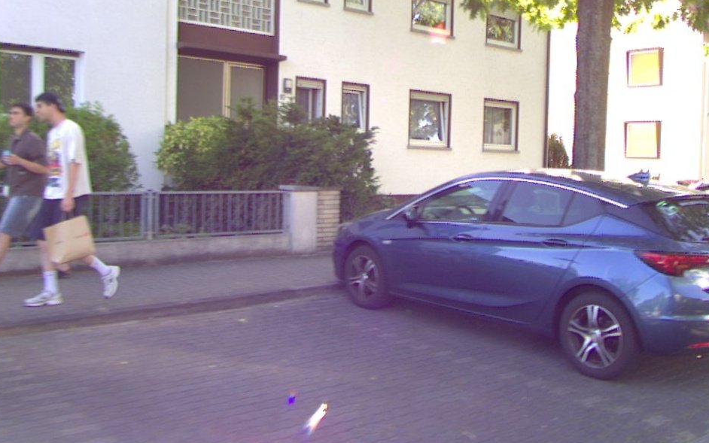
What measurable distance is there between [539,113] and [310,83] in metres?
8.23

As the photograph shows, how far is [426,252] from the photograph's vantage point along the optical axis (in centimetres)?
684

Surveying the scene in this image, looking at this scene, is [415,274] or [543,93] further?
[543,93]

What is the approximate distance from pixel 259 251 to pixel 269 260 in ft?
2.11

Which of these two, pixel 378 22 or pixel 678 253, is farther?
pixel 378 22

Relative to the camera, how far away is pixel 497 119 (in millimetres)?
21152

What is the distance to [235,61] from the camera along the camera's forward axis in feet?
51.6

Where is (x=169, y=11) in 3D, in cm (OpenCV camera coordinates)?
(-355, -388, 1413)

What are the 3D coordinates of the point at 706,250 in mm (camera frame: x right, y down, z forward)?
(2458, 194, 5238)

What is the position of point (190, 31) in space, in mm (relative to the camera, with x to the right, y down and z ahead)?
(-3263, -3636, 14726)

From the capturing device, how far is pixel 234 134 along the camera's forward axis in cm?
1196

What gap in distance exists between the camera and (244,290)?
24.6ft

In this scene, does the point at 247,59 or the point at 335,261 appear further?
the point at 247,59

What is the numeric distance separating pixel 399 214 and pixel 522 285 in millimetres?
1636

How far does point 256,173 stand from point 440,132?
9.84 m

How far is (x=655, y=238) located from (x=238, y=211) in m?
7.96

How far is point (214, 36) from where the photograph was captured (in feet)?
49.3

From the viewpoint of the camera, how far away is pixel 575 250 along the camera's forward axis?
5.65 m

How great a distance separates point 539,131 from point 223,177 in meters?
12.2

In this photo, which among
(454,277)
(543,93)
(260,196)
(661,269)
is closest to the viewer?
(661,269)

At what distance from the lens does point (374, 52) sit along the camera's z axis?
688 inches

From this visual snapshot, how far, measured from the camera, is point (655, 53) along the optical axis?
1152 inches

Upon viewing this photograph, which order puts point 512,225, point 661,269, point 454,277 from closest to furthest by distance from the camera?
point 661,269, point 512,225, point 454,277
